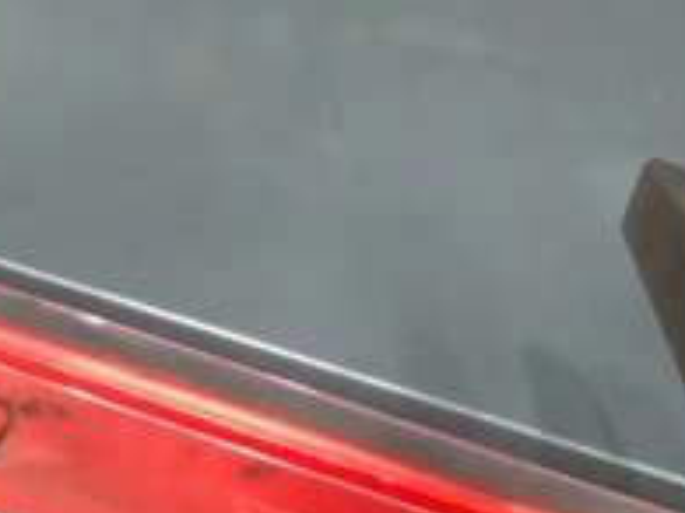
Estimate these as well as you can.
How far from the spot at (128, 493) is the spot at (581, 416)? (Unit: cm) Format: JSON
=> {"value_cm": 6.9}
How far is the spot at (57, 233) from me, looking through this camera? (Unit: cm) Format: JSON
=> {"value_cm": 18.2}
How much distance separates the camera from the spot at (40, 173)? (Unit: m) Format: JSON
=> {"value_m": 0.188}
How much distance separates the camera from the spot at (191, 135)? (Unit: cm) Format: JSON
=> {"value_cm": 19.9}
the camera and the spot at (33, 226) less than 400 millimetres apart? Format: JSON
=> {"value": true}
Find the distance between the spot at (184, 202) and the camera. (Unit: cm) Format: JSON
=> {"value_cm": 19.0}
